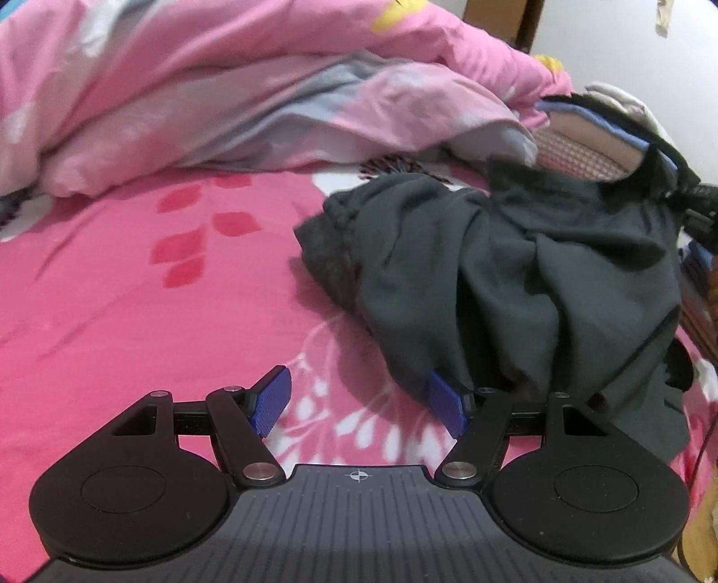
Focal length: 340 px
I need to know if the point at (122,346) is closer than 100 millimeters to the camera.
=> no
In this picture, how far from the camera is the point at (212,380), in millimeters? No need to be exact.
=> around 178 millimeters
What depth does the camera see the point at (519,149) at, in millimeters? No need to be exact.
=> around 425 millimeters
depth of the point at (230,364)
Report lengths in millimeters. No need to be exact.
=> around 189 millimeters
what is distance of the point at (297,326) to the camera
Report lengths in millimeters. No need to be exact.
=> around 223 millimeters
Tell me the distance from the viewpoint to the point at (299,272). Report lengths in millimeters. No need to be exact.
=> around 265 millimeters
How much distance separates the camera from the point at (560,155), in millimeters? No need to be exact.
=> around 481 millimeters
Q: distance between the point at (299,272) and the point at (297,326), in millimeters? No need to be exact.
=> around 58 millimeters
